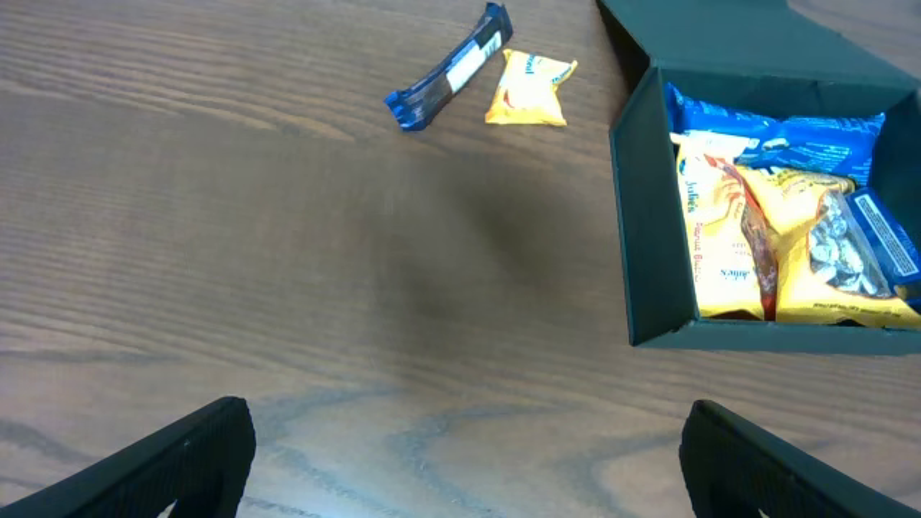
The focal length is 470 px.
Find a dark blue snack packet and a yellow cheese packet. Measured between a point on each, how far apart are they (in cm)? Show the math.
Dark blue snack packet: pixel (413, 102), depth ≈ 35.4 cm
Yellow cheese packet: pixel (525, 102), depth ≈ 36.4 cm
Gap in the image plane ≈ 8.7 cm
Depth gap = 36.4 - 35.4 = 1.0 cm
Distance = sqrt(gap in the image plane^2 + depth gap^2) = sqrt(8.7^2 + 1.0^2) = 8.8 cm
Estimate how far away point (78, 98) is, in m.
0.36
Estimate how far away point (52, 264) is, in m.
0.32
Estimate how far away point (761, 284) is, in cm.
30.6
